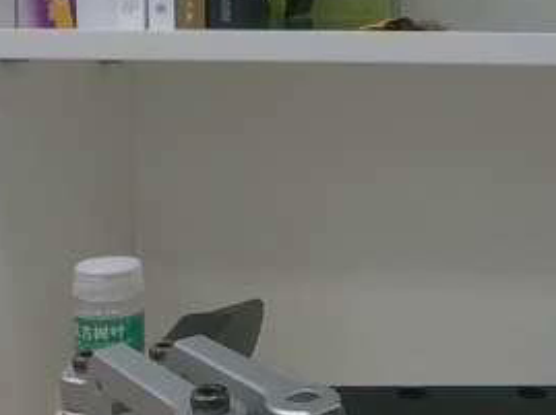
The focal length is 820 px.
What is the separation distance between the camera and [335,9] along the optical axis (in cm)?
57.0

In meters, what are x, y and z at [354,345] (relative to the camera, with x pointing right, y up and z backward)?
(0.070, -0.123, -0.741)

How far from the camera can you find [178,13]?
53.7 centimetres

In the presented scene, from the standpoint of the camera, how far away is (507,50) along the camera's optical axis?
43.2 centimetres

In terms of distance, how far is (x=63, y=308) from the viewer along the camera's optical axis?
0.661m

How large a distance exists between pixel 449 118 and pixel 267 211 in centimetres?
18.2

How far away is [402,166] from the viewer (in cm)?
70.3

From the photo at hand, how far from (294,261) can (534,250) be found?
0.696ft

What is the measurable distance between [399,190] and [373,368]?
0.162m

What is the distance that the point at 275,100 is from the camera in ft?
2.370

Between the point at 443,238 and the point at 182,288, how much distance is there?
9.52 inches

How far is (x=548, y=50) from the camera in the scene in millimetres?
428

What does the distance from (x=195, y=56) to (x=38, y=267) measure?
22.6 centimetres

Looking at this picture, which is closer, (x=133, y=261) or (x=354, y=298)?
(x=133, y=261)

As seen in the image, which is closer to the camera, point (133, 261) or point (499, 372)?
point (133, 261)

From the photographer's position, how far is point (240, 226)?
750 millimetres

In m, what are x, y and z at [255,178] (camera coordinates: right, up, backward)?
(-0.018, 0.026, -0.739)

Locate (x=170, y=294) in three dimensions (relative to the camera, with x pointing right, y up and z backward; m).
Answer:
(-0.094, -0.078, -0.777)

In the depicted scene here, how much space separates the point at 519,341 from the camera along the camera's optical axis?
70.2 centimetres

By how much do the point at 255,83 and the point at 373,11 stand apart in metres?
0.187
